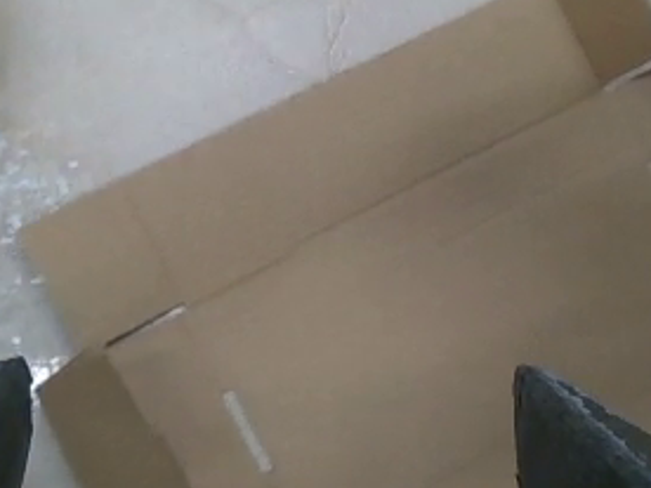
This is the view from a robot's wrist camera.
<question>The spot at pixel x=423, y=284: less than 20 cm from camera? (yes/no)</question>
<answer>no</answer>
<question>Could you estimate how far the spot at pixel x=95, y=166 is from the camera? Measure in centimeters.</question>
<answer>31.6 cm</answer>
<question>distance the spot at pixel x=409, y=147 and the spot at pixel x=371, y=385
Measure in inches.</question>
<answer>3.4 in</answer>
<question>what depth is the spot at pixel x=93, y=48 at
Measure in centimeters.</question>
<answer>32.3 cm</answer>
